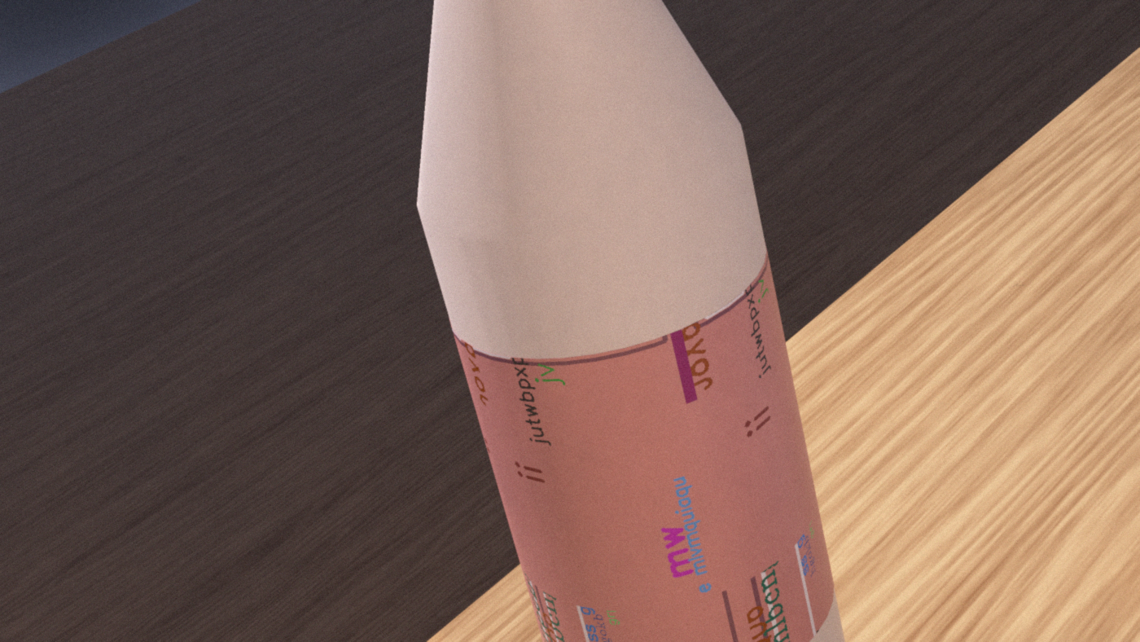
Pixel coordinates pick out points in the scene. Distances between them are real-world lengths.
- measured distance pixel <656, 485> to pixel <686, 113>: 0.07 m
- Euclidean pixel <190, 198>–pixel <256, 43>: 1.12 m
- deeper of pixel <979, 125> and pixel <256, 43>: Pixel <256, 43>
